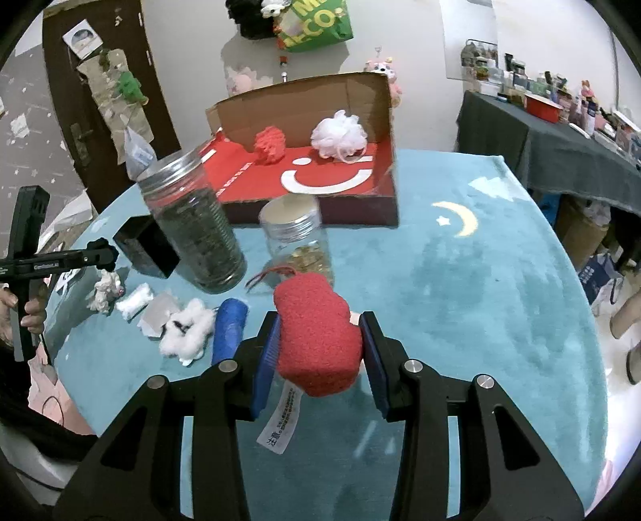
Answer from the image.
[request] Would you say the point at [476, 159] or the point at [446, 344] is farther from the camera?
[reply] Of the point at [476, 159] and the point at [446, 344], the more remote from the camera is the point at [476, 159].
[request] Say which is nearer to the lens: the point at [425, 368] or the point at [422, 167].
[reply] Comparing how far the point at [425, 368] and the point at [422, 167] are from the camera, the nearer is the point at [425, 368].
[request] Which is closer to where the photo was taken from, the point at [293, 174] or the point at [519, 338]?
[reply] Weighing the point at [293, 174] against the point at [519, 338] for camera distance, the nearer is the point at [519, 338].
